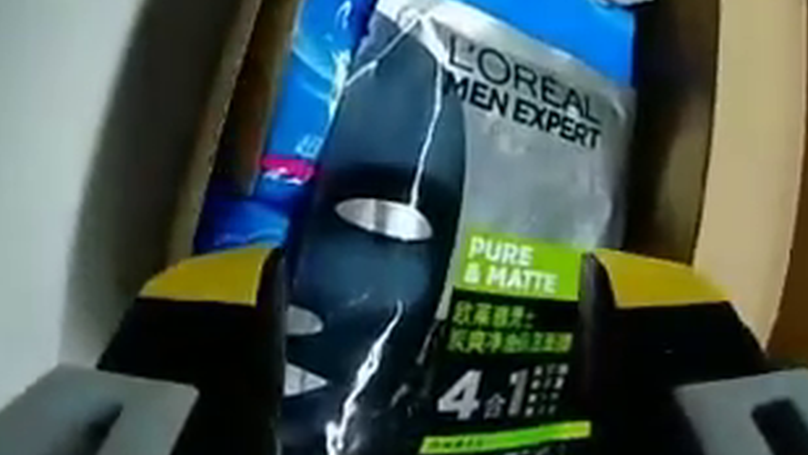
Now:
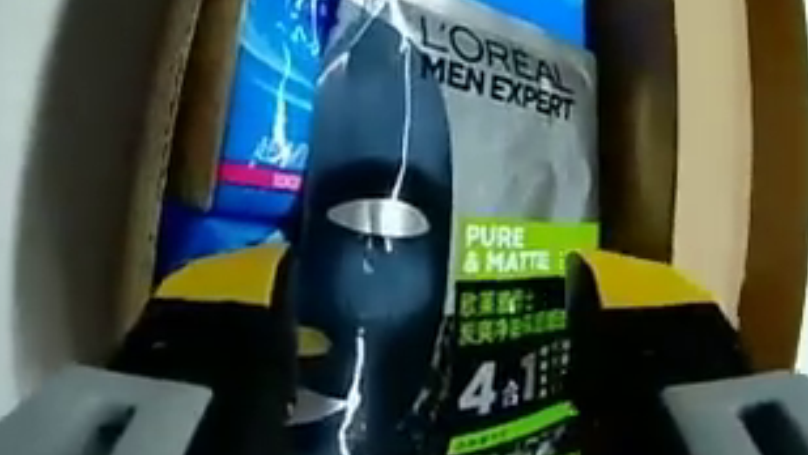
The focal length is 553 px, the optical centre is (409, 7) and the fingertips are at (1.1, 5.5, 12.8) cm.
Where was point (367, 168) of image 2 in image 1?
[380, 171]
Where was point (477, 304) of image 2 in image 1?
[472, 314]
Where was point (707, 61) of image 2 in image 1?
[754, 98]
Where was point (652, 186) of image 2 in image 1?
[678, 212]
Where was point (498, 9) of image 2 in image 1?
[532, 36]
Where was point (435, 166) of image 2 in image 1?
[448, 176]
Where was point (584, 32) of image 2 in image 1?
[631, 63]
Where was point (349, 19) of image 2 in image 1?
[379, 32]
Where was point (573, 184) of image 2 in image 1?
[592, 211]
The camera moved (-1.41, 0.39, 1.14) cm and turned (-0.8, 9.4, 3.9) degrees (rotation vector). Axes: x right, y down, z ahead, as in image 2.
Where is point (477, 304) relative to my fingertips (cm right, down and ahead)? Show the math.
Same point in image 1: (472, 314)
Lens distortion: too large to triangulate
Estimated depth ≈ 13.9 cm
Right of the camera ≈ 1.9 cm
Down from the camera ≈ 8.4 cm
Offset = (right, down, depth) - fingertips = (1.9, 8.4, 13.9) - (1.1, 5.5, 12.8) = (0.8, 2.9, 1.1) cm
Between the fingers? no
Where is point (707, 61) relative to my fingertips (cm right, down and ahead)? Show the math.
Same point in image 1: (754, 98)
Lens distortion: too large to triangulate
Estimated depth ≈ 21.3 cm
Right of the camera ≈ 12.8 cm
Down from the camera ≈ 2.3 cm
Offset = (right, down, depth) - fingertips = (12.8, 2.3, 21.3) - (1.1, 5.5, 12.8) = (11.7, -3.2, 8.5) cm
Between the fingers? no
